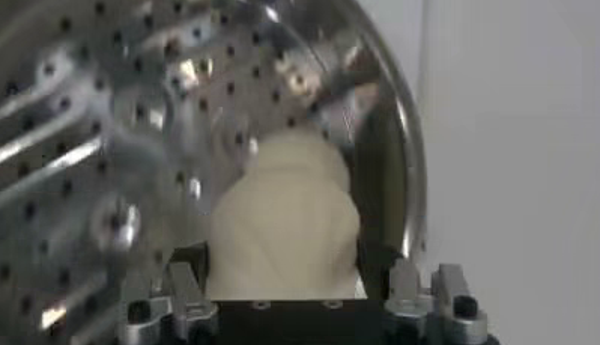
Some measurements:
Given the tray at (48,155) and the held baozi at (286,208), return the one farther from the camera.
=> tray
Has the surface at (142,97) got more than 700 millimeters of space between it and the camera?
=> no
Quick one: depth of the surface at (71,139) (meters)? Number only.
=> 0.302
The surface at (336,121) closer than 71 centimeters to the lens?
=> yes
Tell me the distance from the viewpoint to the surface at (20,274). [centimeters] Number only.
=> 28.3
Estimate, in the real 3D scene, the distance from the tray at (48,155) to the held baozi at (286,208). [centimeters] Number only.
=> 16.2
